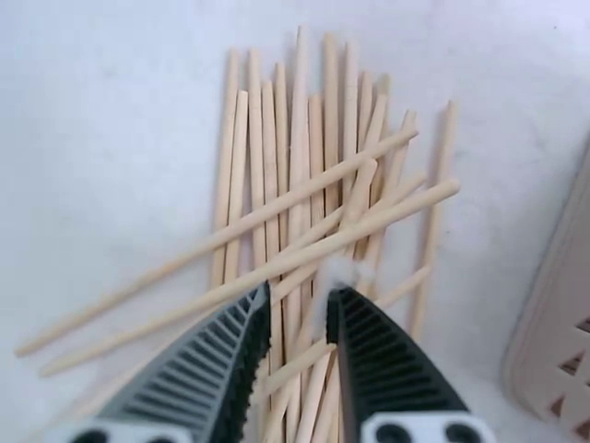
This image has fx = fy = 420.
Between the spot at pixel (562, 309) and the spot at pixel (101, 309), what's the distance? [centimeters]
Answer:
18.3 centimeters.
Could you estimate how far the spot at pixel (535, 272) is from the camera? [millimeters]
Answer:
174 millimeters.
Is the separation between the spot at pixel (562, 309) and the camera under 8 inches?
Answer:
Yes.
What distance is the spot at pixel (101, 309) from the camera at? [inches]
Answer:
7.1 inches.
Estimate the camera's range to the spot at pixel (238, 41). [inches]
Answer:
7.0 inches.
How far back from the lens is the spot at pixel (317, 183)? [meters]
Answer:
0.168 meters.
